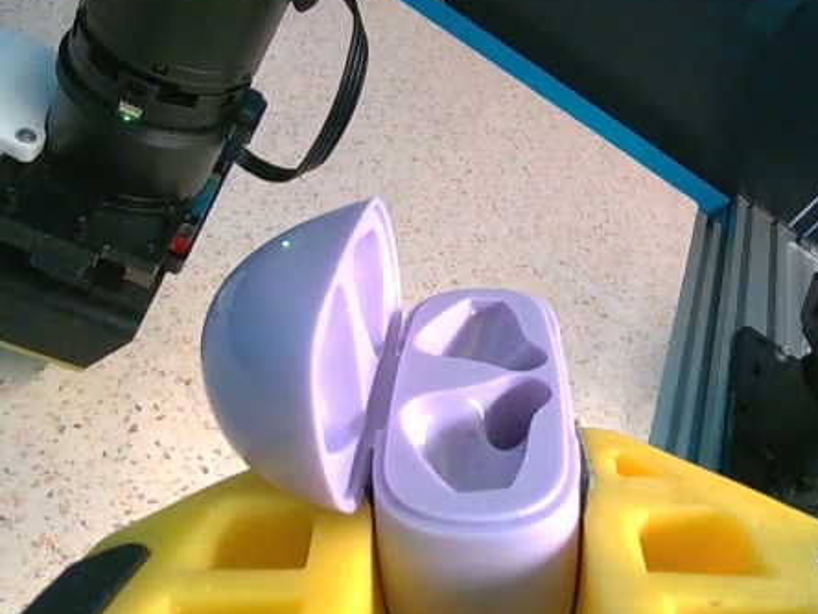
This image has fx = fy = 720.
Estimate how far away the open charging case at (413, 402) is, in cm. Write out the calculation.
Actual size ≈ 4.6 cm
Opposite edges: (270, 243), (574, 581)
Size in pixels = √((574 − 270)² + (581 − 243)²) = 455 px
Depth = focal length × actual size / size in pixels = 720 × 4.6 / 455 = 7.3 cm
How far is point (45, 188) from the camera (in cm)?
23.2
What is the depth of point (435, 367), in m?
0.083
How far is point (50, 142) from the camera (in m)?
0.235
